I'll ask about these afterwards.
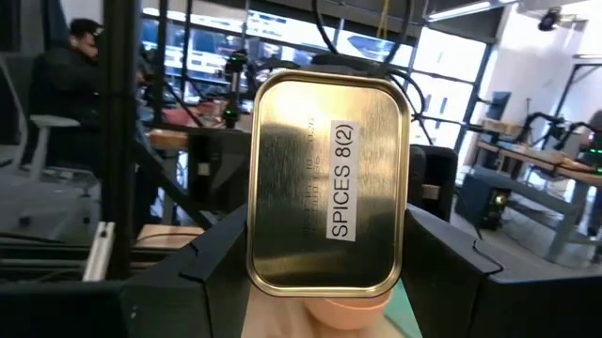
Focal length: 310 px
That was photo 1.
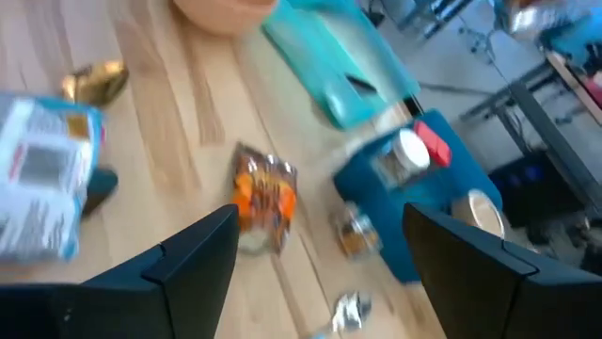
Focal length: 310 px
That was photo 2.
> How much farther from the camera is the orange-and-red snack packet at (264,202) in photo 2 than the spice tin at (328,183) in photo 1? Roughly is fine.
22 cm.
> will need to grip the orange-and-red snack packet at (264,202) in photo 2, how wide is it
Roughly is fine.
7 cm.
